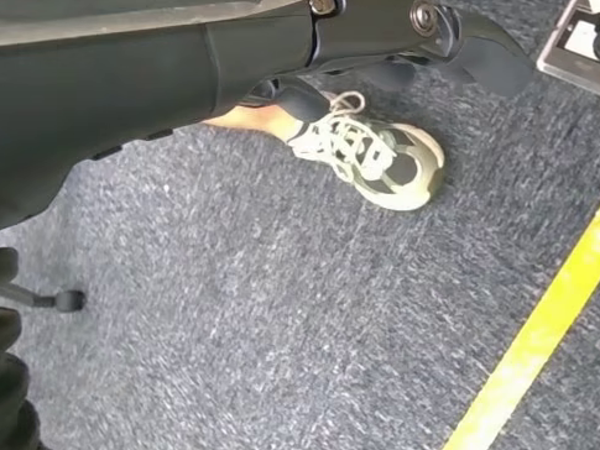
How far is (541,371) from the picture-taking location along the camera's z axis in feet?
1.969

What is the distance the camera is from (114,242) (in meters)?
1.196

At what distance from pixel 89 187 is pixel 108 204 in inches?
3.56

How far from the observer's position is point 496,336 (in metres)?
0.643

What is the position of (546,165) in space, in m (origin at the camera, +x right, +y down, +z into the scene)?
(0.303, -0.074, 0.623)

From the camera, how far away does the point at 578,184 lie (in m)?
0.596

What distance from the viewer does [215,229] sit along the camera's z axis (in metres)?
0.995

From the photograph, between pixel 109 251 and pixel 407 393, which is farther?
pixel 109 251

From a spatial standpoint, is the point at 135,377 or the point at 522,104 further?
the point at 135,377

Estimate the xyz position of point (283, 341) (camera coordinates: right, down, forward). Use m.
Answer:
(-0.022, 0.184, 0.863)

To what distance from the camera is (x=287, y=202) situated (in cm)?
89.1

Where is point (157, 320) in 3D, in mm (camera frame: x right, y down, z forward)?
(-263, 181, 1073)

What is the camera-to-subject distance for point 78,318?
1250 mm

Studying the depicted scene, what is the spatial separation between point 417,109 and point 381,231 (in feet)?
0.603

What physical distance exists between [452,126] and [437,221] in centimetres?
13.3

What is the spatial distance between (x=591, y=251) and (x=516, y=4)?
343 millimetres

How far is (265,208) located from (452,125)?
354 millimetres

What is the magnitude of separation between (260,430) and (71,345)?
575 millimetres

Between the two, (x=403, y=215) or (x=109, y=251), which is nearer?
(x=403, y=215)

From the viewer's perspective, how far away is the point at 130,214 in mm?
1172

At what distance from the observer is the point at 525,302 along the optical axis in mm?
624
